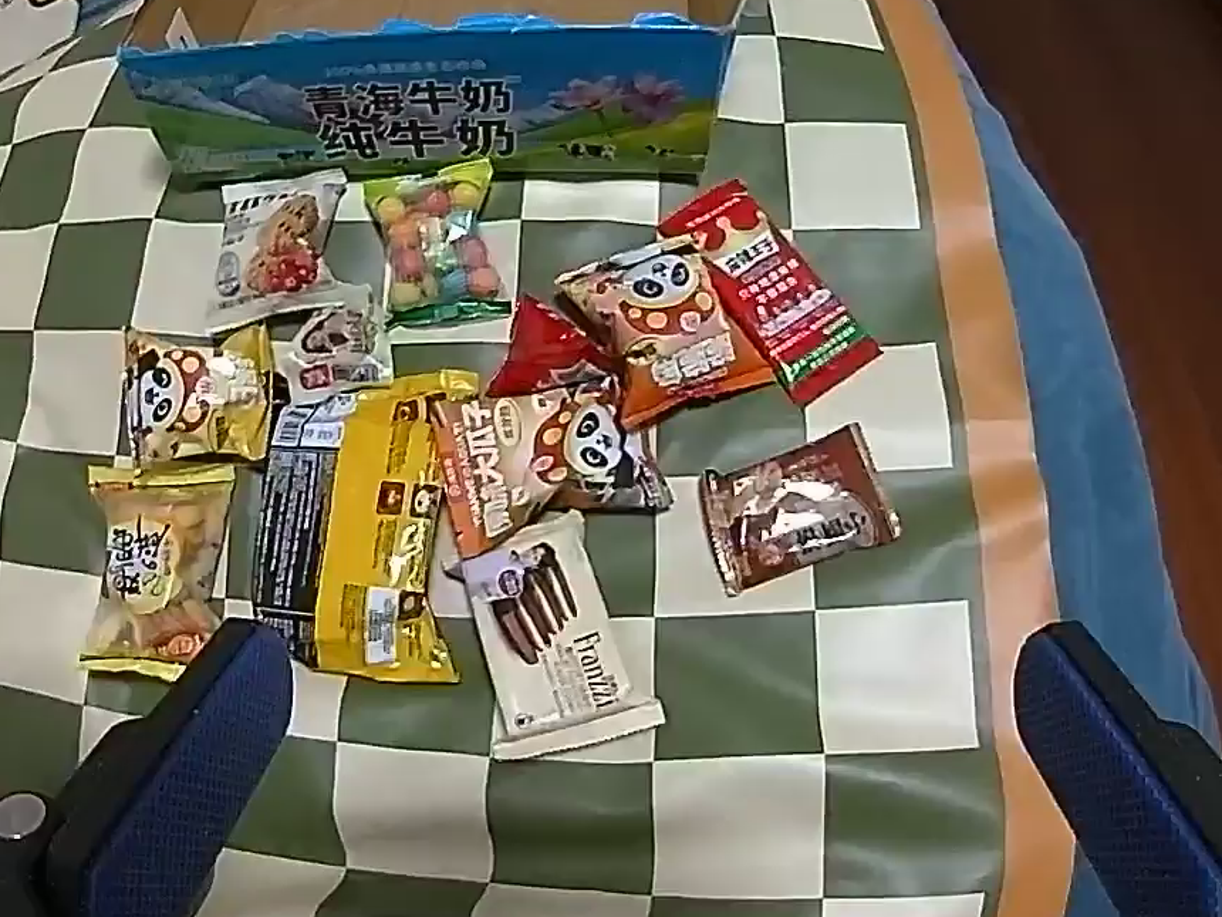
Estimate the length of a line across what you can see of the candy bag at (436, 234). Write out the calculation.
Physical size ≈ 8.4 cm
Opposite edges: (427, 176), (451, 322)
Apparent size = √((451 - 427)² + (322 - 176)²) = 148 px
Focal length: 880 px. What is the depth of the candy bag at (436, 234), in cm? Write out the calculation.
Distance = focal length × physical size / apparent size = 880 × 8.4 / 148 = 49.9 cm
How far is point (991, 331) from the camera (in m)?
0.467
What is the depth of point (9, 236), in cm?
47.7
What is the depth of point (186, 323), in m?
0.464
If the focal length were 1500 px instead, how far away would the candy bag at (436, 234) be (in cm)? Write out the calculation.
Distance = focal length × physical size / apparent size = 1500 × 8.4 / 148 = 85.1 cm
